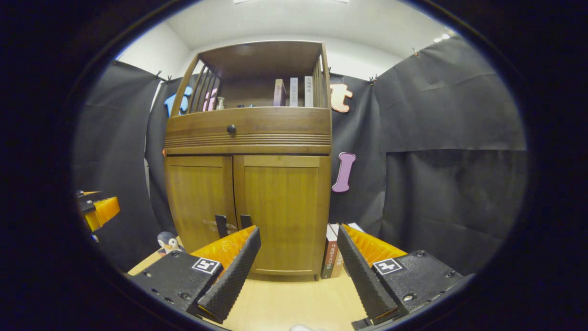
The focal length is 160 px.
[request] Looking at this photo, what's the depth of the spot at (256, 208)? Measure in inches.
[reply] About 17 in.
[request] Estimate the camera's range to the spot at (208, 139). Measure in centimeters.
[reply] About 40 cm.
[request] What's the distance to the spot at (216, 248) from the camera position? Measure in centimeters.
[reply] About 9 cm.
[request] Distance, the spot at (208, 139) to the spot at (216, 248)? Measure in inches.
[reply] About 16 in.
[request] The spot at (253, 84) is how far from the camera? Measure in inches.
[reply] About 31 in.
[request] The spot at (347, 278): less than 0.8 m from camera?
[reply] Yes.
